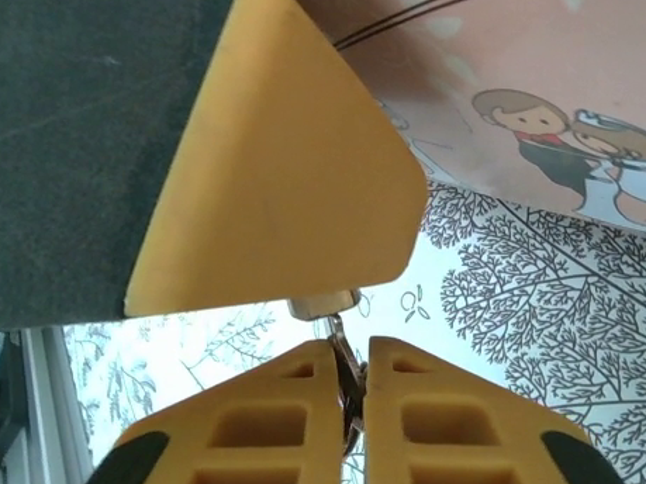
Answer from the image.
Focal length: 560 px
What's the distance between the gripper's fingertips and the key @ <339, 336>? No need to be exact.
Approximately 1 centimeter.

